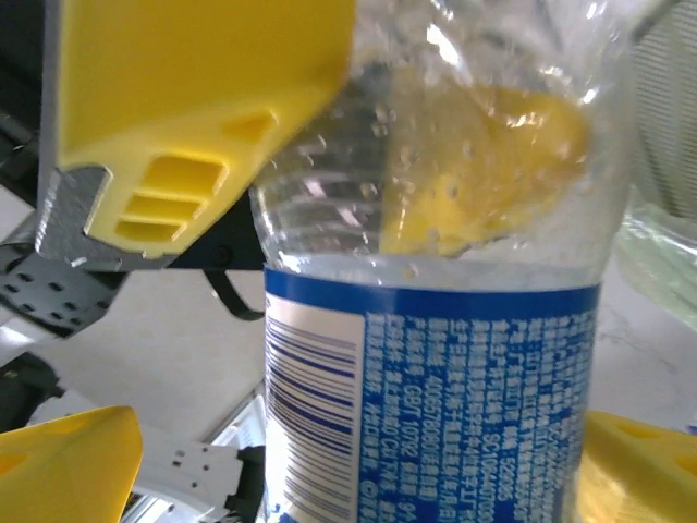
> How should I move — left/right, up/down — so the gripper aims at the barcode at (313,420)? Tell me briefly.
Move 0.2 inches to the left and 1.0 inches up to align with the barcode at (313,420).
